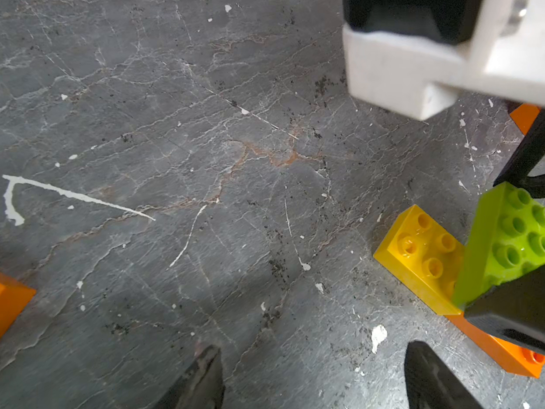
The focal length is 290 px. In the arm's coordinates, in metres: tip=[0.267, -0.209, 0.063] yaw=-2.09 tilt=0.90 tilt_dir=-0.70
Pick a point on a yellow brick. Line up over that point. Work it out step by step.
Yellow brick: at (421, 248)
Where the gripper would land: (294, 356)
Error right in the image ≈ 0.063 m
Error up in the image ≈ 0.047 m
Image right, in the arm's axes = (cos(yaw), sin(yaw)) = (cos(-2.09), sin(-2.09)) = (-0.496, -0.868)
Image up, in the arm's axes = (-sin(yaw), cos(yaw)) = (0.868, -0.496)
Move = error right × image right + error up × image up = 0.063 × (-0.496, -0.868) + 0.047 × (0.868, -0.496) = (0.010, -0.078) m
New position = tip + move = (0.267, -0.209) + (0.010, -0.078) = (0.277, -0.287) m
Distance to move = √(0.010² + (-0.078)²) = 0.079 m
Lined up before the move (within 0.02 m)? 0.079 ≥ 0.02, so no
